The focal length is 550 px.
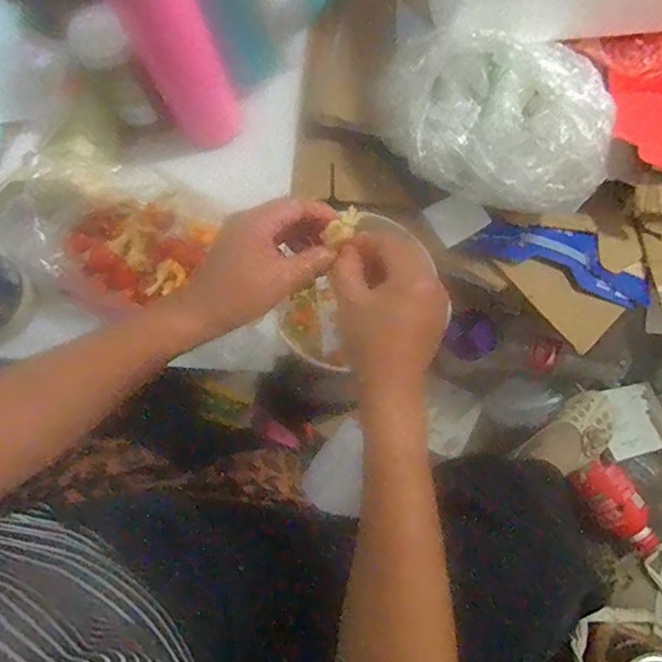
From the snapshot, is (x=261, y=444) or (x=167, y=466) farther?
(x=261, y=444)

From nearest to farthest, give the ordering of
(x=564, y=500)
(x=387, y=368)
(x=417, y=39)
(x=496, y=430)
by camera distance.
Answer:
(x=387, y=368), (x=417, y=39), (x=564, y=500), (x=496, y=430)

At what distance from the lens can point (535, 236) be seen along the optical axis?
0.780 m

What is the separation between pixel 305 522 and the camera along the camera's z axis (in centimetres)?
55.1

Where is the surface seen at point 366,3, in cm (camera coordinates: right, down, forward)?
(5.5, -49.4, 84.9)

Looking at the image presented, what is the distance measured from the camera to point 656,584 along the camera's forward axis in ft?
2.838

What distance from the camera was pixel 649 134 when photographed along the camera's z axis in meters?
0.721

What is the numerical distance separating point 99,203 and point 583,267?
63.8cm

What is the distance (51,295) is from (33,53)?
0.717 ft

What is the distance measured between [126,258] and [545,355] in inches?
27.68

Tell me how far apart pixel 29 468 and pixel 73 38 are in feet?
1.292

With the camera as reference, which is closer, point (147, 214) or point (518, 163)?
point (147, 214)

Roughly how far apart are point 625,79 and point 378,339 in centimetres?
61.5

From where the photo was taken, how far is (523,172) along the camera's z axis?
65.6 cm

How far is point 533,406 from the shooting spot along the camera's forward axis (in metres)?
0.973

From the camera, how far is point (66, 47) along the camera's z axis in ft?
1.728

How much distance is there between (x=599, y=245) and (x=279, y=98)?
0.509 metres

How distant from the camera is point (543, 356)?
0.939 metres

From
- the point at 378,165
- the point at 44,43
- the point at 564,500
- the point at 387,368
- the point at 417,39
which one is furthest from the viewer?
the point at 564,500

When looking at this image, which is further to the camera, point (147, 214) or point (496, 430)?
point (496, 430)

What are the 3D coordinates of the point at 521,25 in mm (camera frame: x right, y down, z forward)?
(231, -367, 665)

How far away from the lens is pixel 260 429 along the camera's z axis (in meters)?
0.654

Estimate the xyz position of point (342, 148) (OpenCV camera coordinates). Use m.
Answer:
(0.018, -0.252, 0.773)
